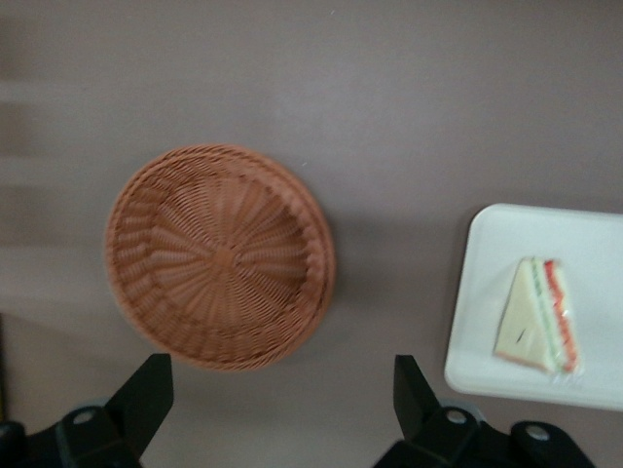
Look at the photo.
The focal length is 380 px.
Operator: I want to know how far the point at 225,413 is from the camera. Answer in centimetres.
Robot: Roughly 57.9cm.
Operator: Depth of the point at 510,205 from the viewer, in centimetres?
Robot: Roughly 48.2cm.
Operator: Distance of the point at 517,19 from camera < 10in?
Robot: No.
